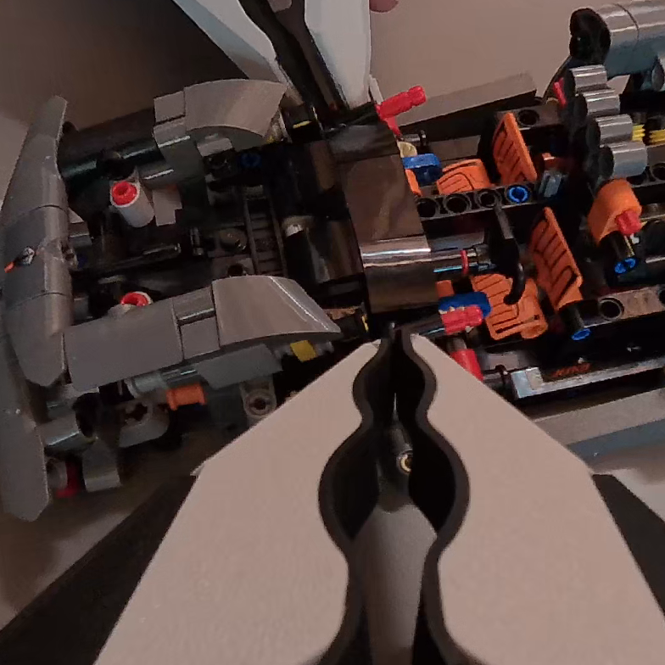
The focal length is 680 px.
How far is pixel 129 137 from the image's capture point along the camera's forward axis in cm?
17.3

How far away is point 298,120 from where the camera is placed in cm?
18.1

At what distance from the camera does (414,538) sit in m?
0.163

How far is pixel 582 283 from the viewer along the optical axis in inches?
6.36

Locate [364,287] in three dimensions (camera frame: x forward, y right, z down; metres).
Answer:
(0.156, 0.008, -0.009)

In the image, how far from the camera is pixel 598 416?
0.161m

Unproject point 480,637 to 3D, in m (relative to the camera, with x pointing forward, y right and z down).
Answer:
(0.067, 0.016, 0.033)

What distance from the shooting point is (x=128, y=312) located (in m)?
0.156

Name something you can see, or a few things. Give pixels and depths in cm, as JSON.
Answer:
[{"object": "brick-built car chassis", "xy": [461, 229], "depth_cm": 17.8}]

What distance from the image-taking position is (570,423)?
0.528 ft

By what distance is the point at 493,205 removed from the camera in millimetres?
174
